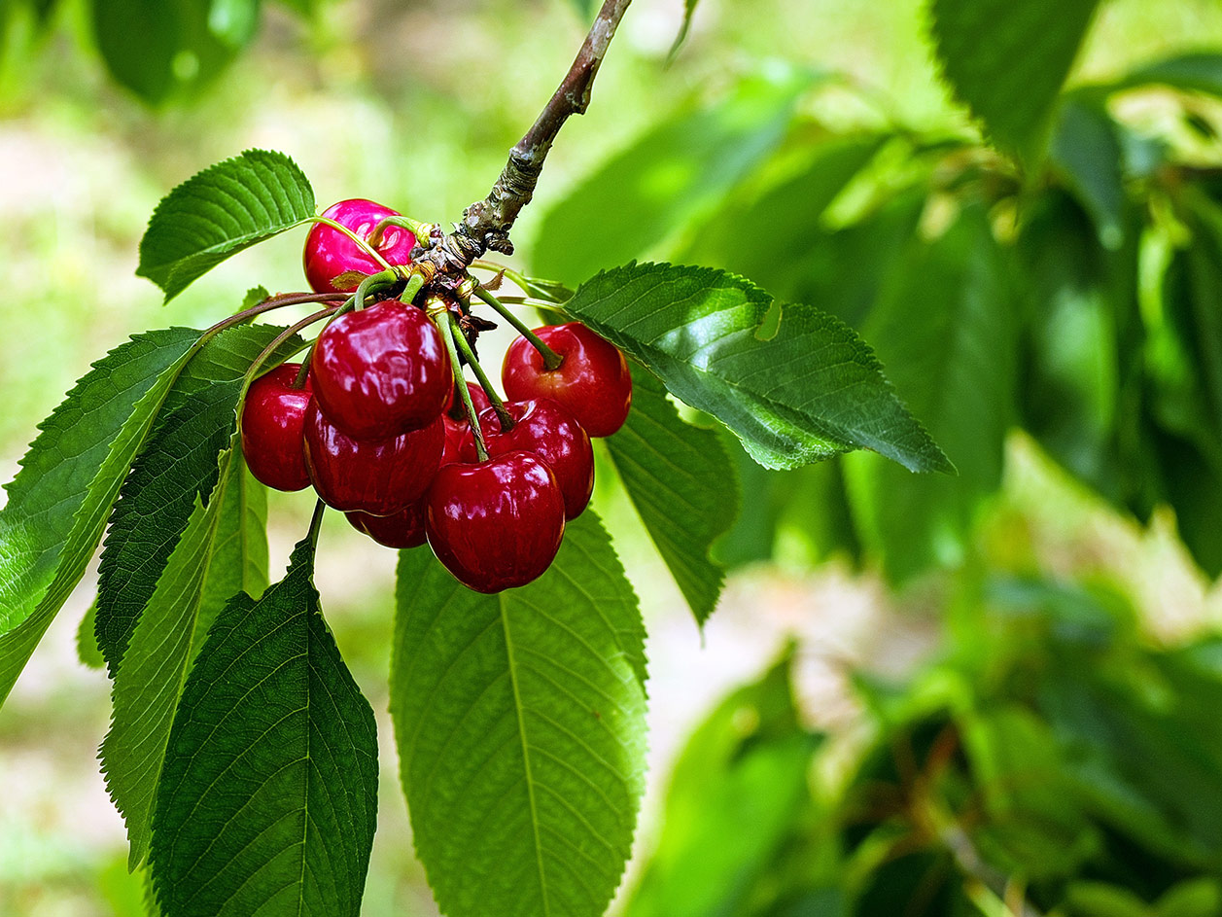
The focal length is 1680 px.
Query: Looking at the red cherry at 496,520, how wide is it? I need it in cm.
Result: Best guess: 2.3 centimetres.
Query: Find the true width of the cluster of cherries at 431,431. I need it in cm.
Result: 5.4 centimetres, roughly.
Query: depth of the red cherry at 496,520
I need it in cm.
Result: Roughly 28.4 centimetres from the viewpoint.
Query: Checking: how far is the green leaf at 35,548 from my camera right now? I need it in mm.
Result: It's roughly 286 millimetres from the lens.
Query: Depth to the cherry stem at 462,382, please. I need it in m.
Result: Somewhere near 0.302 metres.
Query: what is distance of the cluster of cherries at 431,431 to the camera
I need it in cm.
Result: The cluster of cherries at 431,431 sits about 29.2 centimetres away.
